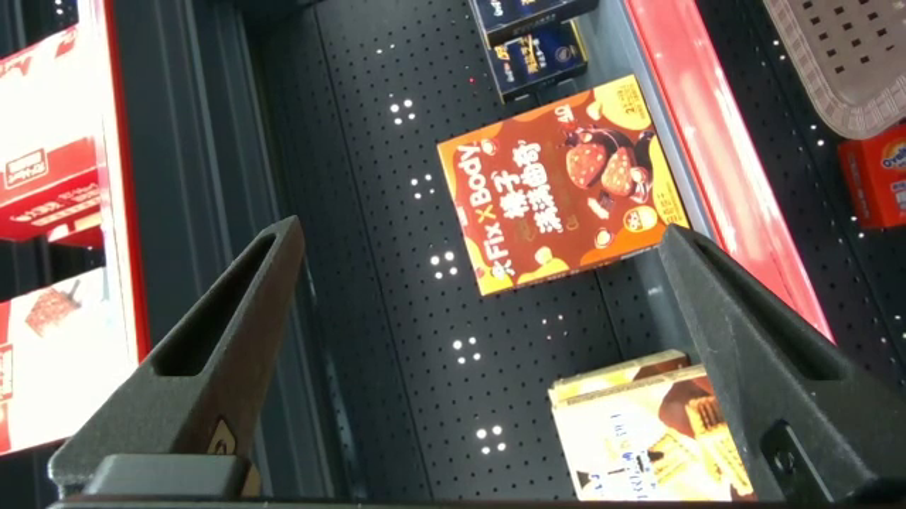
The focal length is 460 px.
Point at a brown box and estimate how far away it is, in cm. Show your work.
Position in the image: (568, 198)
Endpoints: (460, 224), (663, 153)
Span in pixels = √((663 − 460)² + (224 − 153)²) = 215 px
True span ≈ 16.9 cm
Depth = focal length × true span / span in pixels = 460 × 16.9 / 215 = 36.2 cm
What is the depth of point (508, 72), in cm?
49.8
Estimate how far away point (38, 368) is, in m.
0.443
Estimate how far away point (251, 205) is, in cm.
60.0
